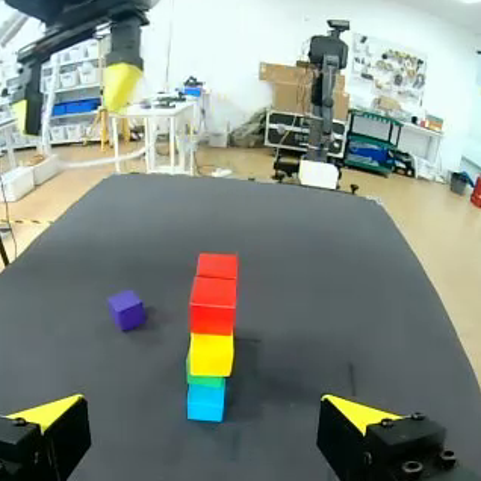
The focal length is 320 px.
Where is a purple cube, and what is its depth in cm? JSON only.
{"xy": [126, 307], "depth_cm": 33.5}
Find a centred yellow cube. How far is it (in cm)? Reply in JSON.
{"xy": [211, 351], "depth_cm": 22.6}
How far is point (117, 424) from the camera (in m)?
0.26
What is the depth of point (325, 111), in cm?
206.2
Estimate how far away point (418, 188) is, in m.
3.10
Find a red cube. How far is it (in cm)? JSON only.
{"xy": [214, 295], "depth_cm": 22.0}
